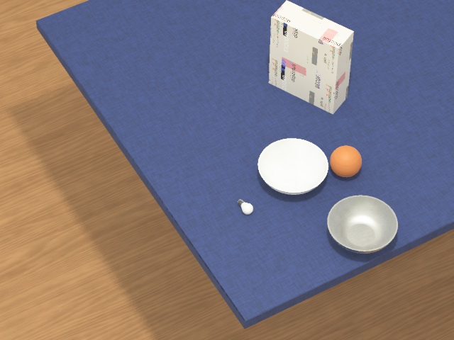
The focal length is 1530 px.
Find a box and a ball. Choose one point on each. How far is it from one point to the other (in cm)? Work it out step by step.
Box: at (310, 57), depth ≈ 325.7 cm
Ball: at (345, 161), depth ≈ 318.4 cm
Difference in the image plane ≈ 23.3 cm
Depth difference = 325.7 - 318.4 = 7.3 cm
Straight-line distance = sqrt(difference in the image plane^2 + depth difference^2) = sqrt(23.3^2 + 7.3^2) = 24.4 cm
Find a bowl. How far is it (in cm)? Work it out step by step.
Location: (293, 166)
Edges: (258, 166), (328, 166)
Apparent size = 328 - 258 = 70 px
Physical size ≈ 14.5 cm
Depth = focal length * physical size / apparent size = 1530 * 14.5 / 70 = 316.9 cm
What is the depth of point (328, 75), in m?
3.26
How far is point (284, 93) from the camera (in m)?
3.38
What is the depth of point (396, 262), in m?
3.86
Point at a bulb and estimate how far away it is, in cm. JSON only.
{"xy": [245, 207], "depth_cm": 315.4}
